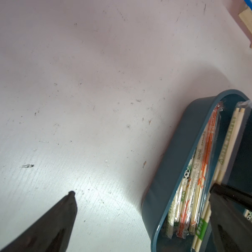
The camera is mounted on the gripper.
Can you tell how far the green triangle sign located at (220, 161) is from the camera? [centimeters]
18.1 centimeters
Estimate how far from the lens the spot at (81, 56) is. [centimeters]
17.4 centimeters
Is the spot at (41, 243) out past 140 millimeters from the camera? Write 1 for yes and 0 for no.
0
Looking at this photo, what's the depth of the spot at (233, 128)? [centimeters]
17.3 centimeters
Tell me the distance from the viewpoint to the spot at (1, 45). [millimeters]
153 millimeters
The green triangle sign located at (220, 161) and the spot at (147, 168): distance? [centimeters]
10.6 centimeters
